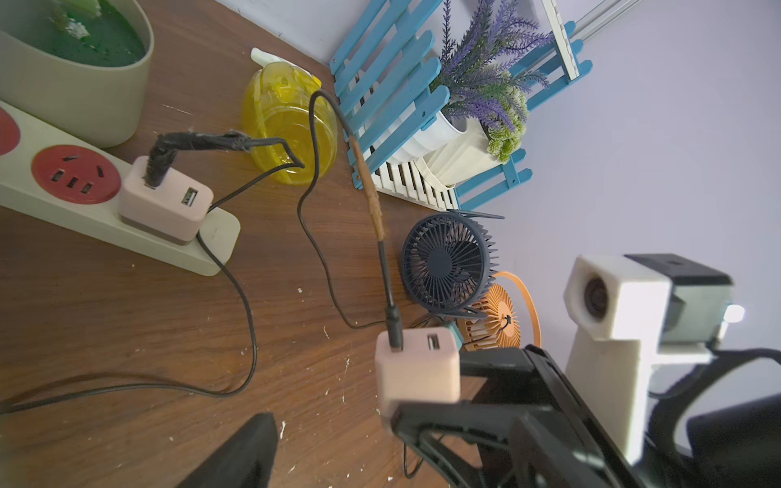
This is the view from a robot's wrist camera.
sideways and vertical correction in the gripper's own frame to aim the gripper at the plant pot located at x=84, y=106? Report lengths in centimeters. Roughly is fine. 20 left; 9 up
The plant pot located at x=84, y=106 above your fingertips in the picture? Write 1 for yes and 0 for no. 1
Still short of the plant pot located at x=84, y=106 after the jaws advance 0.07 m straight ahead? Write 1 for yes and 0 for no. 1
